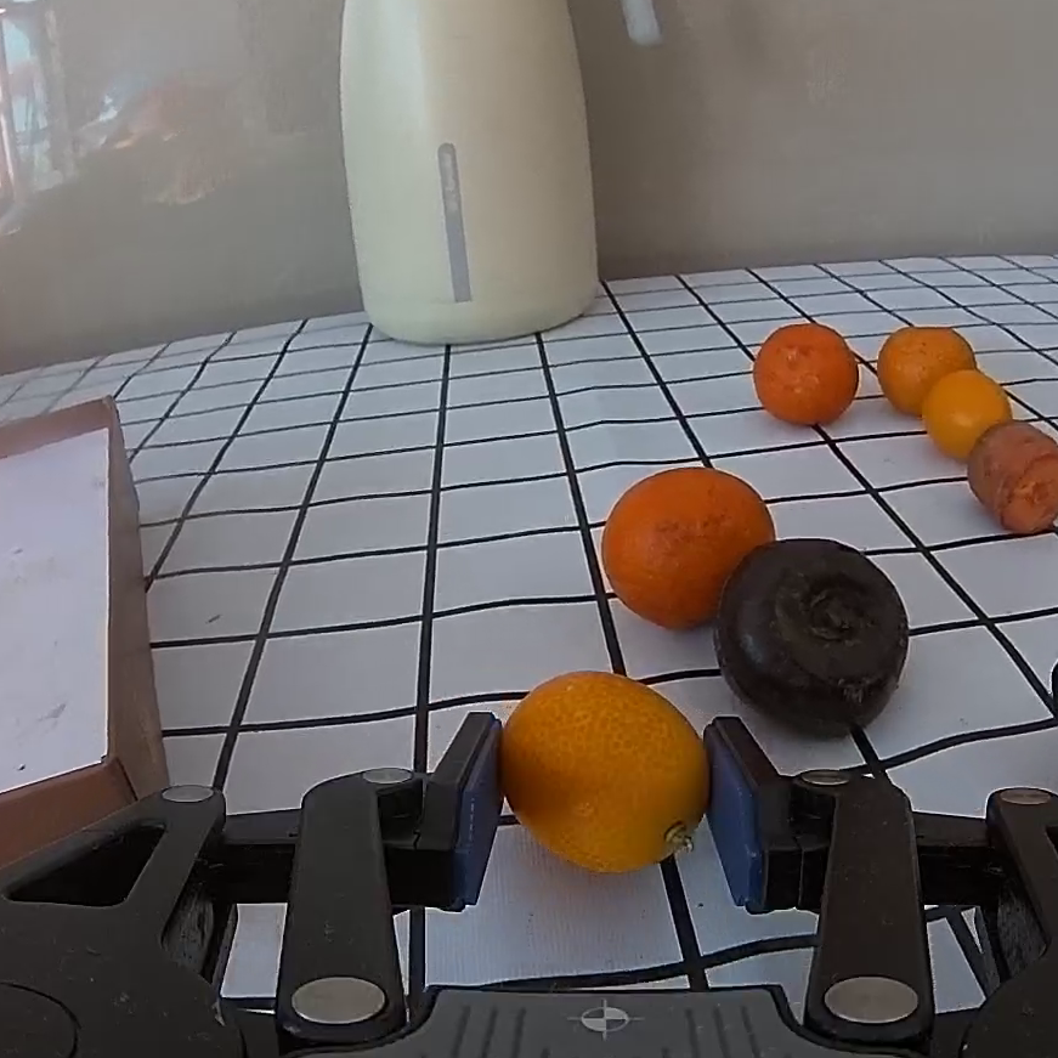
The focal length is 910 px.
1. For a two-finger grasp, how wide is the dark brown wrinkled fruit at column 812, row 626?
41 mm
2. The carrot stub at column 1020, row 473 is how far from the camera?
241 mm
3. depth of the dark brown wrinkled fruit at column 812, row 626
182 mm
